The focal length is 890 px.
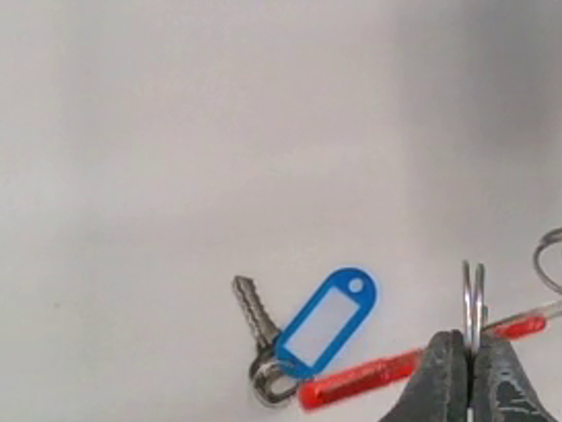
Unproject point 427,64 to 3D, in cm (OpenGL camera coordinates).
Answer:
(6.1, 6.0, -36.4)

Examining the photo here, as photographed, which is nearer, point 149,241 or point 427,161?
point 427,161

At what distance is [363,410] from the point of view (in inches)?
13.17

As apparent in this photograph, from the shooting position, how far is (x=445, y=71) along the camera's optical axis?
361 mm

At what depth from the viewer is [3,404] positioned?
38.2 centimetres

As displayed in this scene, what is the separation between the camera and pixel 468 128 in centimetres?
35.2

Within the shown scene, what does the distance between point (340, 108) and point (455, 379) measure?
0.261m

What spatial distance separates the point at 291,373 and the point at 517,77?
0.148m

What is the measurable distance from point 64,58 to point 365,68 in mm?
134

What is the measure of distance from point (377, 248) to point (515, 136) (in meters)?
0.071

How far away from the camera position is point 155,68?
0.402 meters

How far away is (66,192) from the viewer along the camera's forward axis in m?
0.399

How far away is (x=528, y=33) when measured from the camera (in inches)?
13.97

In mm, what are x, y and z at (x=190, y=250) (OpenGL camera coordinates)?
(-34, -16, -374)

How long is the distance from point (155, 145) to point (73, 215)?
44 millimetres

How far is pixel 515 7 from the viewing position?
0.360m

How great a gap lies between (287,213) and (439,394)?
255 millimetres

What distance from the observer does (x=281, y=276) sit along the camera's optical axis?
0.359m

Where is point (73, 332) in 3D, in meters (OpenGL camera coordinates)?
(-0.080, -0.049, -0.381)
